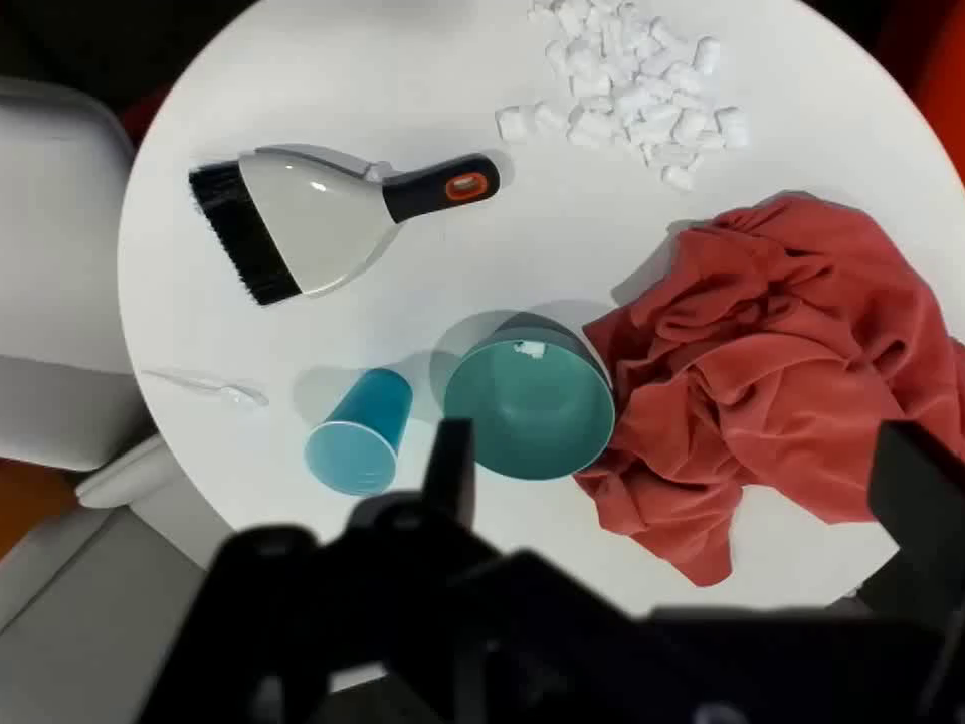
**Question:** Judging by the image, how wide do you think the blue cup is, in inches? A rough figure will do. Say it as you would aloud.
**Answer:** three inches

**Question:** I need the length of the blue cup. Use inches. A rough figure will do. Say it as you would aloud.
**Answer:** five inches

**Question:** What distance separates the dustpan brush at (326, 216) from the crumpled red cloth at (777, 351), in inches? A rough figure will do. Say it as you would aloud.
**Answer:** sixteen inches

